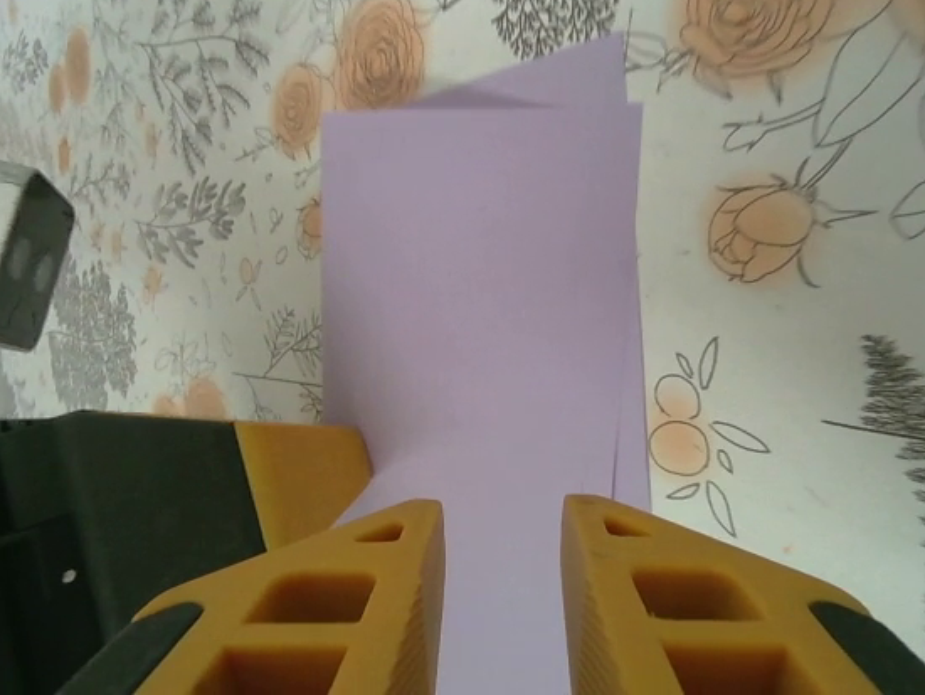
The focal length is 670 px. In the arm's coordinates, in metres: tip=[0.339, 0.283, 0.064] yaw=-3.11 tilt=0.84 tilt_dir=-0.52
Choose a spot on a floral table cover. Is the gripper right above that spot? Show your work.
Floral table cover: pixel (831, 39)
Going straight down, the gripper lands at: (679, 452)
Error right in the picture ≈ 0.027 m
Error up in the picture ≈ 0.073 m
Picture right, in the arm's axes = (cos(yaw), sin(yaw)) = (cos(-3.11), sin(-3.11)) = (-1.000, -0.032)
Picture up, in the arm's axes = (-sin(yaw), cos(yaw)) = (0.032, -1.000)
Move = error right × picture right + error up × picture up = 0.027 × (-1.000, -0.032) + 0.073 × (0.032, -1.000) = (-0.025, -0.074) m
Goal = tip + move = (0.339, 0.283) + (-0.025, -0.074) = (0.314, 0.209) m
Length of the move = √((-0.025)² + (-0.074)²) = 0.078 m
Lined up (within 0.02 m)? 0.078 ≥ 0.02, so no
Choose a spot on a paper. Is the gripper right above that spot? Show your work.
Paper: pixel (481, 266)
Going straight down, the gripper lands at: (679, 452)
Error right in the picture ≈ -0.052 m
Error up in the picture ≈ 0.036 m
Picture right, in the arm's axes = (cos(yaw), sin(yaw)) = (cos(-3.11), sin(-3.11)) = (-1.000, -0.032)
Picture up, in the arm's axes = (-sin(yaw), cos(yaw)) = (0.032, -1.000)
Move = error right × picture right + error up × picture up = -0.052 × (-1.000, -0.032) + 0.036 × (0.032, -1.000) = (0.053, -0.034) m
Goal = tip + move = (0.339, 0.283) + (0.053, -0.034) = (0.392, 0.249) m
Length of the move = √(0.053² + (-0.034)²) = 0.063 m
Lined up (within 0.02 m)? 0.063 ≥ 0.02, so no
